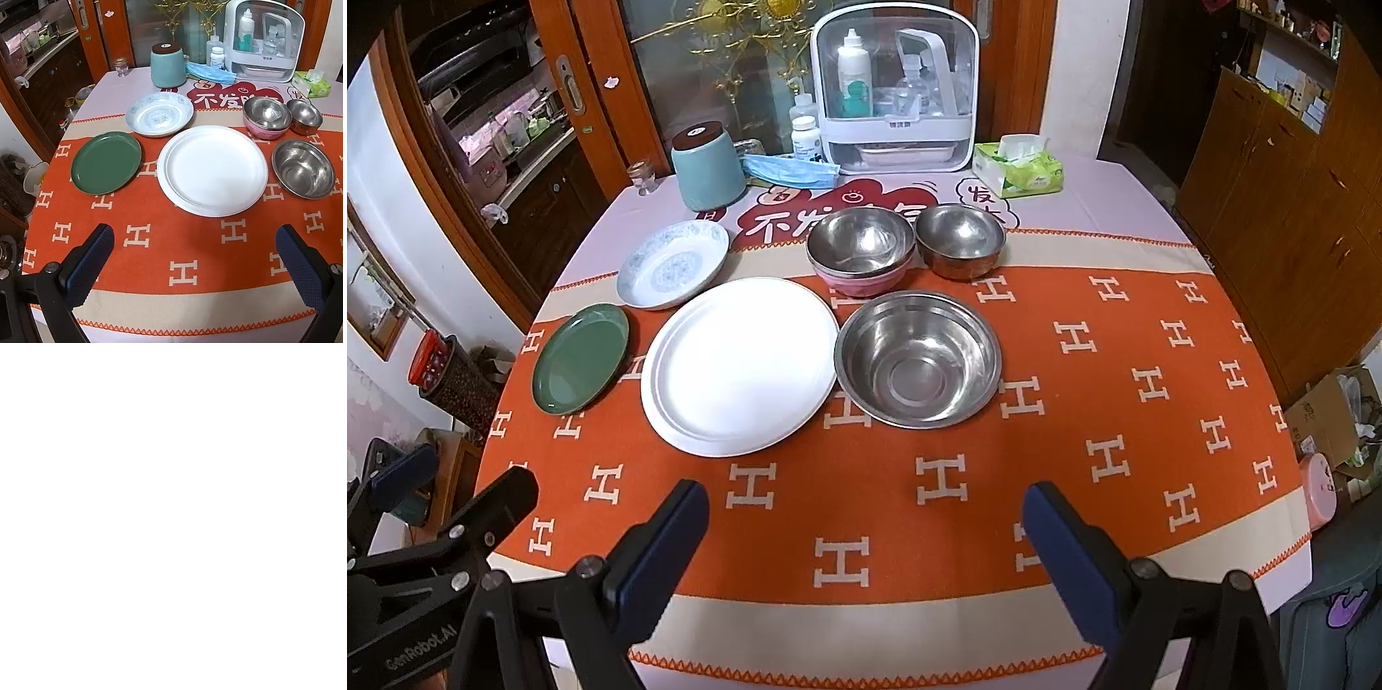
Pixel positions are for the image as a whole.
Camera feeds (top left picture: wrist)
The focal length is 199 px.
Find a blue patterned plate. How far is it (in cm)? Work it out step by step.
Pixel: (159, 113)
Edge pixels: (125, 121), (194, 107)
Apparent size = √((194 − 125)² + (121 − 107)²) = 70 px
Actual size ≈ 17.9 cm
Distance = focal length × actual size ÷ apparent size = 199 × 17.9 ÷ 70 = 50.9 cm
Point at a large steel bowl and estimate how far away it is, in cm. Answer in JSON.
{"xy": [304, 169], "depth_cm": 40.1}
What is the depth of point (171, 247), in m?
0.32
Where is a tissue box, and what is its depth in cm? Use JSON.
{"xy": [312, 83], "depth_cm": 54.3}
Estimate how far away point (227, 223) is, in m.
0.34
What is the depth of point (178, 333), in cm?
23.4
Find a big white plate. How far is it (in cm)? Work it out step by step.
Pixel: (212, 170)
Edge pixels: (156, 171), (267, 171)
Apparent size = 267 − 156 = 111 px
Actual size ≈ 22.6 cm
Distance = focal length × actual size ÷ apparent size = 199 × 22.6 ÷ 111 = 40.5 cm
